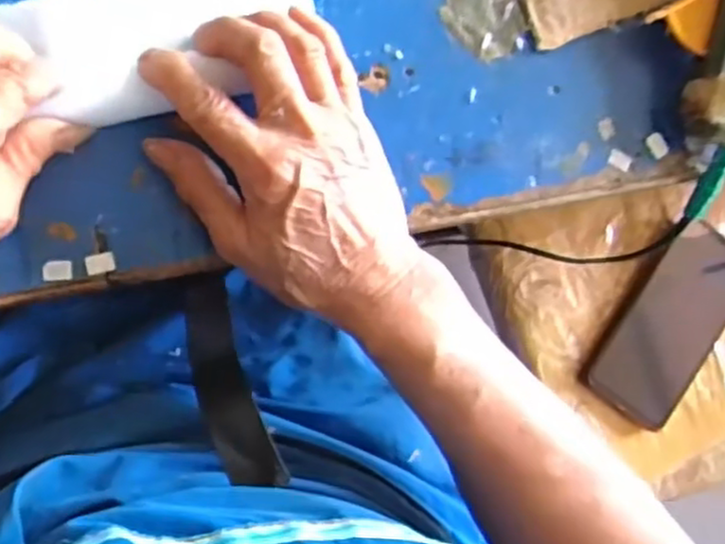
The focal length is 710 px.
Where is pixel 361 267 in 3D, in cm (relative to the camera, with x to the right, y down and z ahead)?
(-0.3, -0.1, 30.2)

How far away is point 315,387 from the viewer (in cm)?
38.9

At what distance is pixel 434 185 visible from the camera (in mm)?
352

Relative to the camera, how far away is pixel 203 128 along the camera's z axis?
27.9cm

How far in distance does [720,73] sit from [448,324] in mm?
182

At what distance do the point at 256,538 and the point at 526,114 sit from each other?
0.242 meters

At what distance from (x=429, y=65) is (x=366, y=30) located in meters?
0.034

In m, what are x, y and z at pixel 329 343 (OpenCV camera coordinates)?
(-0.021, 0.040, 0.391)

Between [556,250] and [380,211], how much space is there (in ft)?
1.089

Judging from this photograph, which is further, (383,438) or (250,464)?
(383,438)

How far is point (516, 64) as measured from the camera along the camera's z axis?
365 millimetres

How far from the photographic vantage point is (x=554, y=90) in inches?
14.63

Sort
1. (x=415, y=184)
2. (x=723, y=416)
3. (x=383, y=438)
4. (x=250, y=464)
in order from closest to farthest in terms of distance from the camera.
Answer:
(x=250, y=464)
(x=415, y=184)
(x=383, y=438)
(x=723, y=416)

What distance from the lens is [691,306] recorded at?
63.6 cm

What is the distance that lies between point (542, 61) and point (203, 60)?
0.168 meters

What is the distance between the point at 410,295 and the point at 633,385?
0.365m

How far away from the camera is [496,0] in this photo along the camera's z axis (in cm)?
36.1

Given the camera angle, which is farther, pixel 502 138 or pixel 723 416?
pixel 723 416

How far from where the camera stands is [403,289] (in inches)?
12.10

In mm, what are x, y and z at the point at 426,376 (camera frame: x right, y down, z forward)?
(24, 45, 307)

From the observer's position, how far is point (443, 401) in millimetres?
310

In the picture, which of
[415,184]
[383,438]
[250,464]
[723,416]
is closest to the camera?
[250,464]
